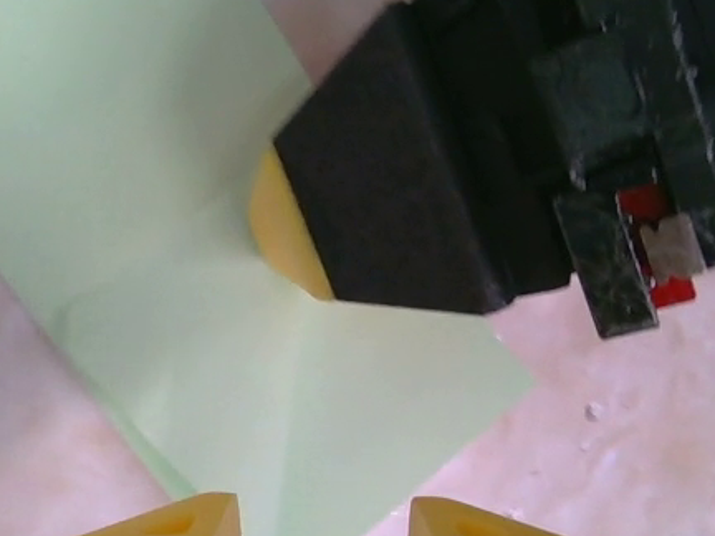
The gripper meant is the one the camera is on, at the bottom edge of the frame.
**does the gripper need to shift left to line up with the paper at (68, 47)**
yep

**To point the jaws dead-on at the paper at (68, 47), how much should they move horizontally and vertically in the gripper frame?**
0.062 meters left and 0.056 meters up

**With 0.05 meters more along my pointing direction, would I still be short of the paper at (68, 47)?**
yep

